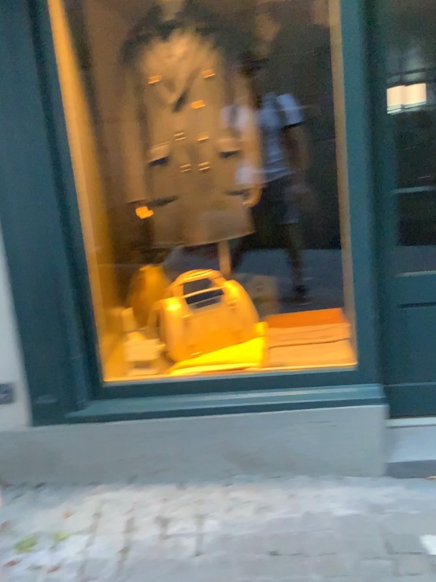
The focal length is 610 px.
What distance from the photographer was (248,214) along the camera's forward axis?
8.30 ft

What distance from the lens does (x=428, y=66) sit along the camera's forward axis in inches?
81.5

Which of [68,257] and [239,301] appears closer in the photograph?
[68,257]

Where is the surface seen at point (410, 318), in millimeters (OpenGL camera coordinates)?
(752, -108, -2389)

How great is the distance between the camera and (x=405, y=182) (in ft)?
7.16

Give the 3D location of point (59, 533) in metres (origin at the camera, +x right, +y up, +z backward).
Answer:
(-0.50, -0.77, -1.99)

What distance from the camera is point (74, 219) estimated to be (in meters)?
2.17

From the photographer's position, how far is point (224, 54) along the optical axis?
246 cm

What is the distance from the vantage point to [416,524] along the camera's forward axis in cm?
192

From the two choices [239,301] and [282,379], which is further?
[239,301]

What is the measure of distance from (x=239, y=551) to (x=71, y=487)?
0.75 m

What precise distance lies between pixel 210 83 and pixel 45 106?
2.48 ft

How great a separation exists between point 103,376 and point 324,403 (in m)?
0.89

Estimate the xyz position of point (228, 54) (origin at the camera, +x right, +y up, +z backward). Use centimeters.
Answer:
(4, 96, -245)

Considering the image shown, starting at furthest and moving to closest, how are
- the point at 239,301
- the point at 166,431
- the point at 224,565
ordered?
the point at 239,301
the point at 166,431
the point at 224,565

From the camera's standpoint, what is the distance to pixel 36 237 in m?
2.17

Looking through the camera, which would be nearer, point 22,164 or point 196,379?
point 22,164

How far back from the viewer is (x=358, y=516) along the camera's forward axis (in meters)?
1.98

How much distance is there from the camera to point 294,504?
2069 mm

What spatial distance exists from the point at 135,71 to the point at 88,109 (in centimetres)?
27

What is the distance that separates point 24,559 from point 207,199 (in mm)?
1465

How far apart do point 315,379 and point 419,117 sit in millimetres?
1006

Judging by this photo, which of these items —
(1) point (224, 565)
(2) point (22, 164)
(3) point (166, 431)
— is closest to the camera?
(1) point (224, 565)
